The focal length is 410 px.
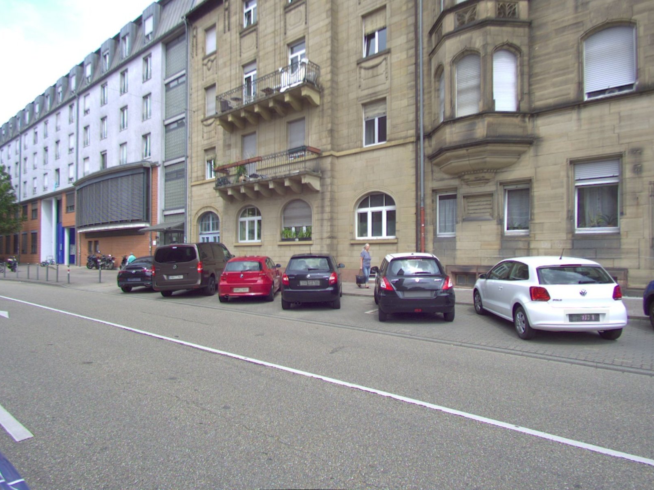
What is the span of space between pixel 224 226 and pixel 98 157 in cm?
1900

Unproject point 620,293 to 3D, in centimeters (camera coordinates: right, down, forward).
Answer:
(495, 80, 717)

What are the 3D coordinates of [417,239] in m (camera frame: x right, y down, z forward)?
(3.33, -0.22, 15.23)

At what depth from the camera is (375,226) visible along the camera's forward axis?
17.1 m

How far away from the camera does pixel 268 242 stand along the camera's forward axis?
19618mm

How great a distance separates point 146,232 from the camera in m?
25.0

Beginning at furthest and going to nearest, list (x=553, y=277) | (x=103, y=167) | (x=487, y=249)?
(x=103, y=167) > (x=487, y=249) > (x=553, y=277)

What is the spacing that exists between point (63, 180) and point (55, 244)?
23.2 feet

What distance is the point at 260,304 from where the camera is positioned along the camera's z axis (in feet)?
40.5

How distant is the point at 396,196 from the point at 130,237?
2194 centimetres

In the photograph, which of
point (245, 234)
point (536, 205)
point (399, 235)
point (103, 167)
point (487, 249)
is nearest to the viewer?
point (536, 205)

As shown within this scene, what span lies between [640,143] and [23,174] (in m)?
57.4

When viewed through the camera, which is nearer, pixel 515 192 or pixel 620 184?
pixel 620 184

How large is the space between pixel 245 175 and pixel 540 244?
12744 millimetres

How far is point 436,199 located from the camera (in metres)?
15.0

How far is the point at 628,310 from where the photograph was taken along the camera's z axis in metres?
7.01

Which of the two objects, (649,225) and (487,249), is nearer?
(649,225)

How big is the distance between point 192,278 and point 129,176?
18.2 metres

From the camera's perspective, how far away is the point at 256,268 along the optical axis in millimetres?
12749

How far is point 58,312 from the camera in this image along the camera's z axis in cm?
1060

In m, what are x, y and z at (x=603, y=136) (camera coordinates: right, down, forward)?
(7.70, -2.96, 11.79)

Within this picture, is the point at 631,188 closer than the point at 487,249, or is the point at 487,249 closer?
the point at 631,188

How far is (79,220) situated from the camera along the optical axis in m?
33.8
